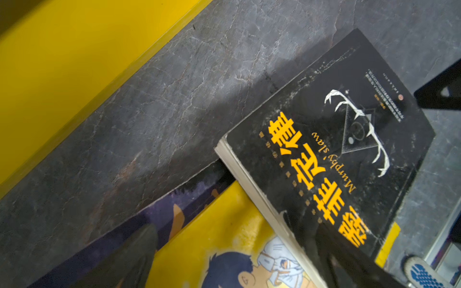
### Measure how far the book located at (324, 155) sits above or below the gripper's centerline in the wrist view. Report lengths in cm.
1.8 centimeters up.

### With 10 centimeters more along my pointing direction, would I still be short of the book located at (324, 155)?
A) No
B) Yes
A) No

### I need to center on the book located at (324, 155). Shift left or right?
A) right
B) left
A) right

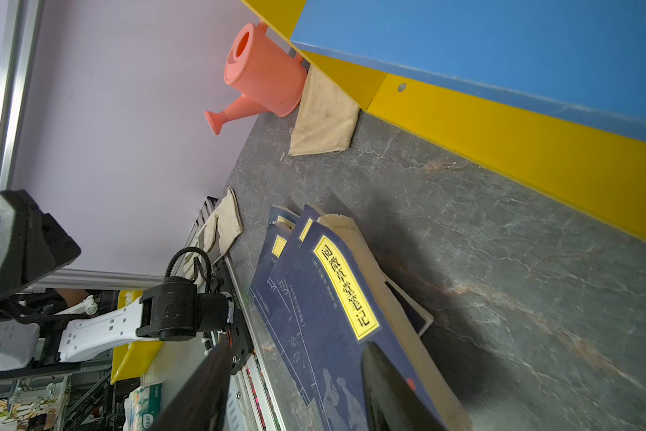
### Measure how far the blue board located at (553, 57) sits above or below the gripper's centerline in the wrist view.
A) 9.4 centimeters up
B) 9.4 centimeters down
A) 9.4 centimeters up

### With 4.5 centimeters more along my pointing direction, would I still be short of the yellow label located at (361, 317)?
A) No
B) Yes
B) Yes

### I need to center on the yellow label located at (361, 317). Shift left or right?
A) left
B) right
B) right

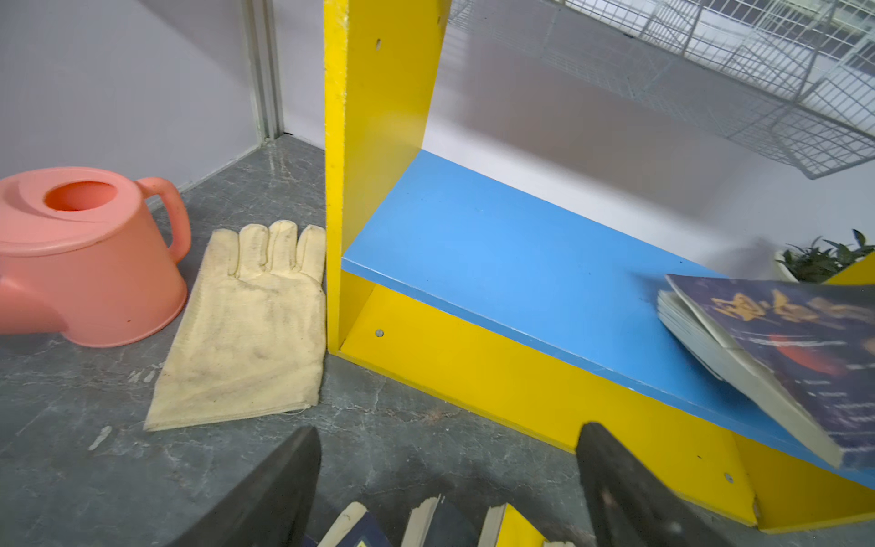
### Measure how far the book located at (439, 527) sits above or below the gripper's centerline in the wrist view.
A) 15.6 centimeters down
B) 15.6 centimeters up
A) 15.6 centimeters down

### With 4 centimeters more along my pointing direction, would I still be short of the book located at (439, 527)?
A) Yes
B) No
A) Yes

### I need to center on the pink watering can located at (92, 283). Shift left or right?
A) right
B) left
B) left

